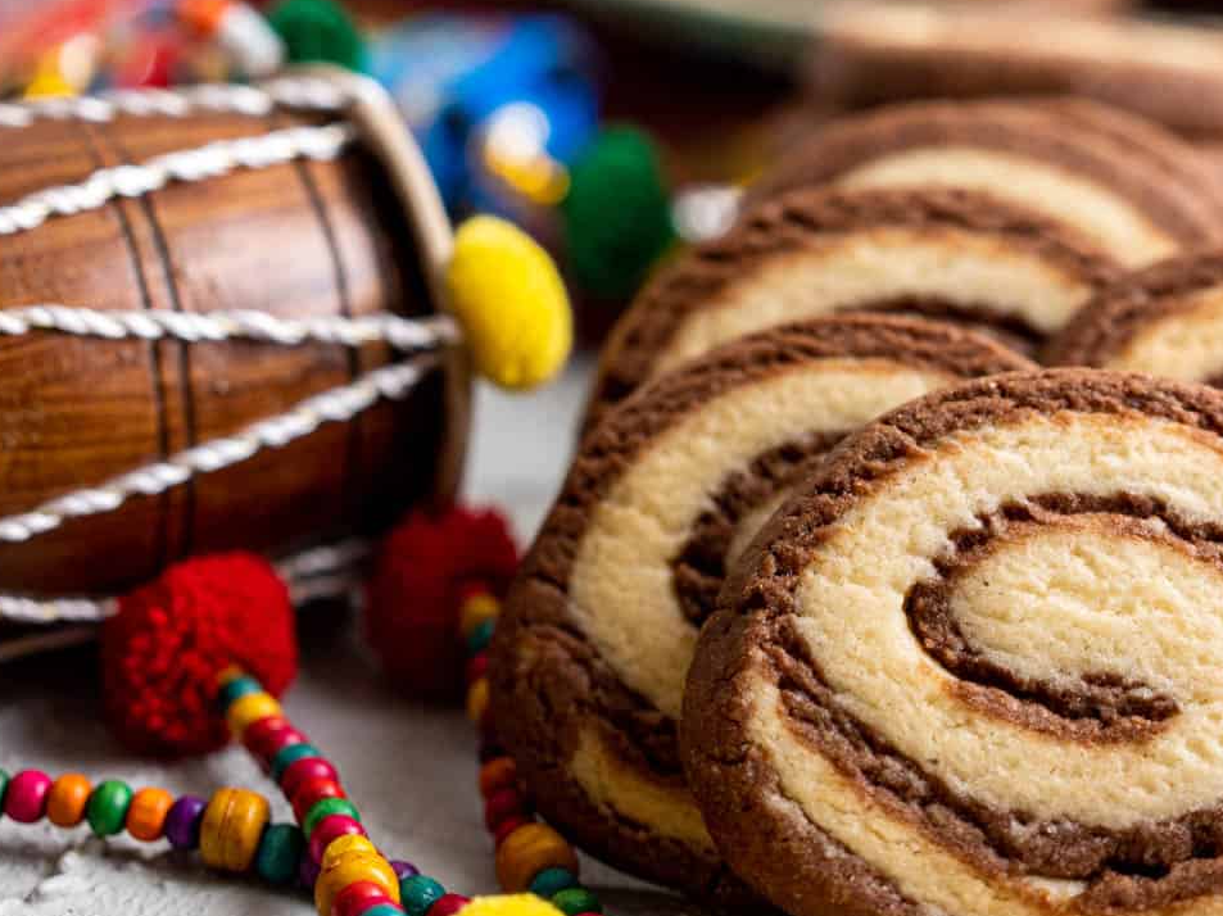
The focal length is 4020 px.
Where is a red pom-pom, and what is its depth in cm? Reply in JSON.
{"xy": [193, 649], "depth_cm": 37.9}
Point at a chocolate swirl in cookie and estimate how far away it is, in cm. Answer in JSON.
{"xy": [1088, 704], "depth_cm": 35.0}
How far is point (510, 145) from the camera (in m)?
0.501
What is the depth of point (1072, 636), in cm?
35.2
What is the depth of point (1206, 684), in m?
0.350
